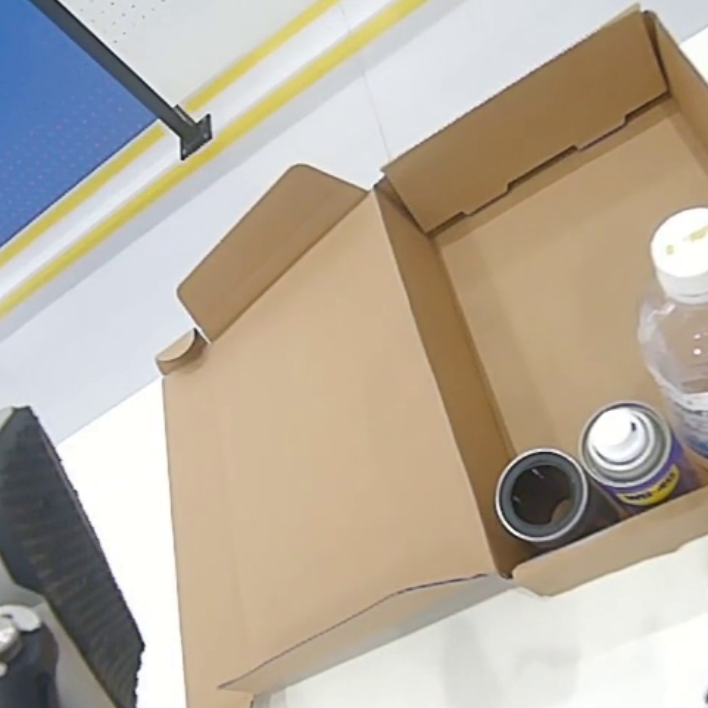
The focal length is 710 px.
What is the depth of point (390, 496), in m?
0.435
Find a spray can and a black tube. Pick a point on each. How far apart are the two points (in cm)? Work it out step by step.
Spray can: pixel (635, 451), depth ≈ 32.2 cm
Black tube: pixel (542, 499), depth ≈ 37.8 cm
Difference in the image plane ≈ 4.3 cm
Depth difference = 37.8 - 32.2 = 5.6 cm
Straight-line distance = √(difference in the image plane² + depth difference²) = √(4.3² + 5.6²) = 7.1 cm
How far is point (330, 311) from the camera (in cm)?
51.6
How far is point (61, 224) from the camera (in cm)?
258.5
